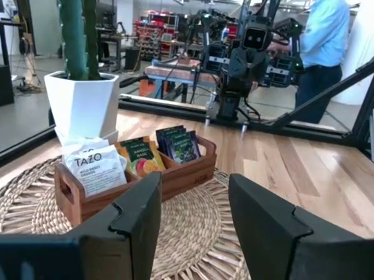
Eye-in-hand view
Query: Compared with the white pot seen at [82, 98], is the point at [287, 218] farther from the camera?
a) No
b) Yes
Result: a)
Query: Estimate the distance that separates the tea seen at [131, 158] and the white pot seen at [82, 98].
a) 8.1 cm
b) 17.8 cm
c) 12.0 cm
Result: b)
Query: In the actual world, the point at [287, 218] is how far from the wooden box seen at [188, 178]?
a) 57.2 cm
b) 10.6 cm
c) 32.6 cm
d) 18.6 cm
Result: c)
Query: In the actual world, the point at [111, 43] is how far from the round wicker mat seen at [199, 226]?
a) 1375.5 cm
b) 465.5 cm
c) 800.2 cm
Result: b)
